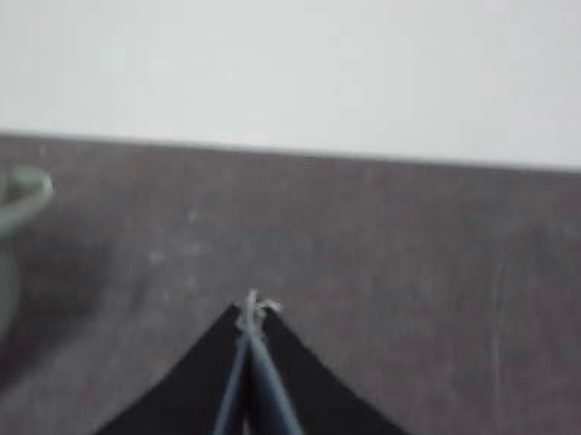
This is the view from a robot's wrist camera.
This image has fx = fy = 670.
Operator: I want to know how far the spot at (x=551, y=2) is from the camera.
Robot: 28.2 inches
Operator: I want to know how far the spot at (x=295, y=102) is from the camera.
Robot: 31.1 inches
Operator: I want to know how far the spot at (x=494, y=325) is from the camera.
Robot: 20.1 inches
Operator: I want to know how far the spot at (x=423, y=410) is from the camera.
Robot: 16.7 inches
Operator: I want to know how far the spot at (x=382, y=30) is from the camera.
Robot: 29.4 inches
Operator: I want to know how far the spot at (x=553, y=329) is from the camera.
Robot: 20.0 inches
